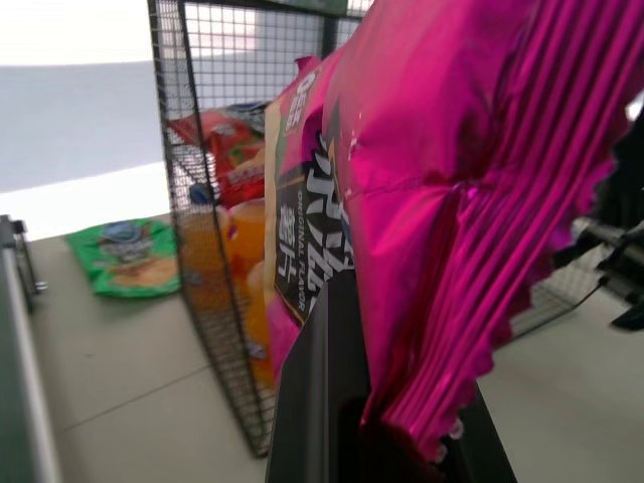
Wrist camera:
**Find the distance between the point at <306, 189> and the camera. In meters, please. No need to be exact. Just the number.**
0.11

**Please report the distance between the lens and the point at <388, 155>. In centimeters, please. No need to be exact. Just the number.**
6

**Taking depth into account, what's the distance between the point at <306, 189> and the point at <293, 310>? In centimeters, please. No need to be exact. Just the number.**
4

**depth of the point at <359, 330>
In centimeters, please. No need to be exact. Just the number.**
7

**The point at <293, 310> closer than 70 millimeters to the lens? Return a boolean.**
False

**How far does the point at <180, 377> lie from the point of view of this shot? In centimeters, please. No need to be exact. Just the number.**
39

